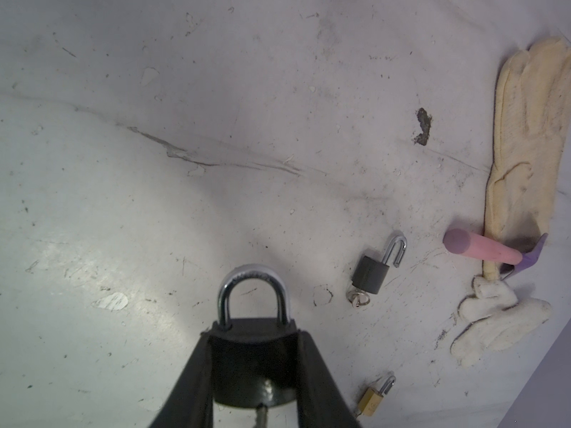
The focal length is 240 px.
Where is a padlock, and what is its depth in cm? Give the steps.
Location: (370, 271)
Edges: (348, 300), (402, 234)
Apparent size = sqrt((402 - 348)**2 + (300 - 234)**2) = 85 px
Actual size ~ 8.0 cm
Depth = focal length * actual size / apparent size = 240 * 8.0 / 85 = 22.6 cm
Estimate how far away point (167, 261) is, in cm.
16.1
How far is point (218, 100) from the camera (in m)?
0.151
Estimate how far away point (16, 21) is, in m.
0.112
